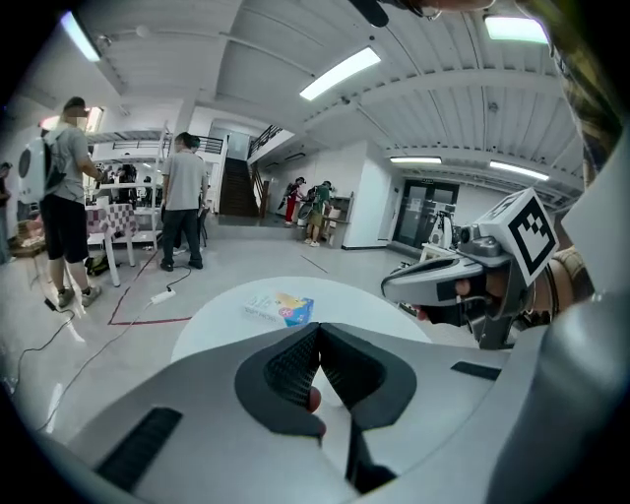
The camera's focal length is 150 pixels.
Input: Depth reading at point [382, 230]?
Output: 441 centimetres
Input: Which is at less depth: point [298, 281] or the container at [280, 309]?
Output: the container at [280, 309]
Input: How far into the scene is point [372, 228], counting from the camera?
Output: 405 centimetres
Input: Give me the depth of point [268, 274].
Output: 177 centimetres
